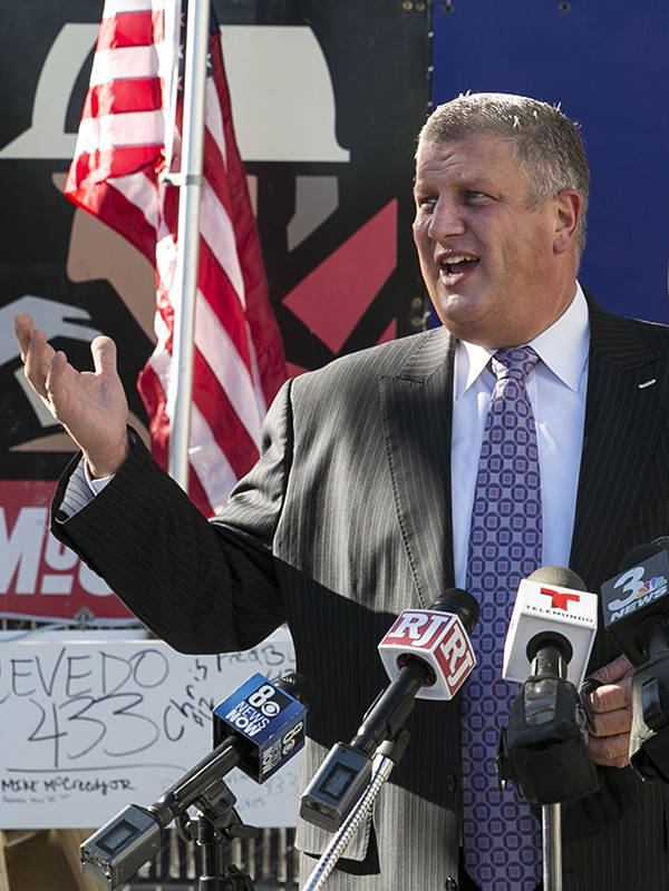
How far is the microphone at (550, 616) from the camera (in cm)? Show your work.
Opposite edges: (566, 568), (567, 681)
True size across the view ≈ 9.8 cm
Size in pixels = sqrt((567 - 566)^2 + (681 - 568)^2) = 113 px
Focal length ≈ 3520 px
Distance = focal length * true size / size in pixels = 3520 * 9.8 / 113 = 305.3 cm
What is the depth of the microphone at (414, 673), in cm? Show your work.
Opposite edges: (465, 592), (319, 828)
True size across the view ≈ 24.1 cm
Size in pixels = sqrt((465 - 319)^2 + (828 - 592)^2) = 278 px
Distance = focal length * true size / size in pixels = 3520 * 24.1 / 278 = 305.2 cm
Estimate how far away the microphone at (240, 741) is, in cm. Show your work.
Opposite edges: (296, 678), (93, 882)
True size across the view ≈ 25.0 cm
Size in pixels = sqrt((296 - 93)^2 + (882 - 678)^2) = 288 px
Distance = focal length * true size / size in pixels = 3520 * 25.0 / 288 = 305.6 cm
